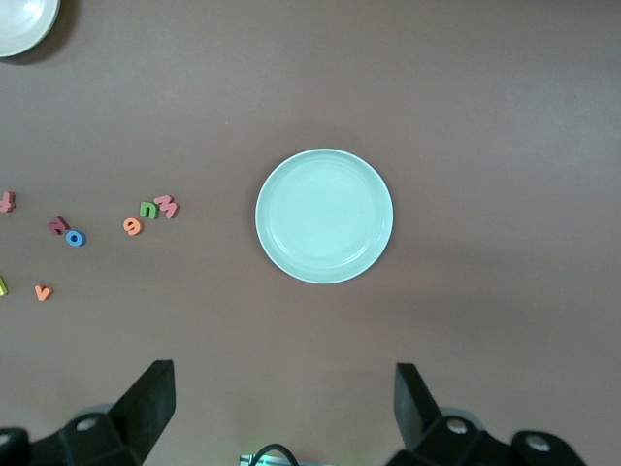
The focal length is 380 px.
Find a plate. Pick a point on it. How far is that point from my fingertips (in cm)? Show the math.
Where the fingertips would meet: pixel (288, 371), depth ≈ 16.4 cm
Plate: pixel (324, 204), depth ≈ 55.7 cm
Ahead = object depth − fingertip depth = 55.7 − 16.4 = 39.3 cm
Right of the fingertips ≈ 2.8 cm
Down from the fingertips ≈ -10.4 cm
Straight-line distance = √(ahead² + right² + down²) = √(39.3² + 2.8² + (-10.4)²) = 40.7 cm
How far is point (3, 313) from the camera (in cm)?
62.1
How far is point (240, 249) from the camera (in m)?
0.583
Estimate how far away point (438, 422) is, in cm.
10.8
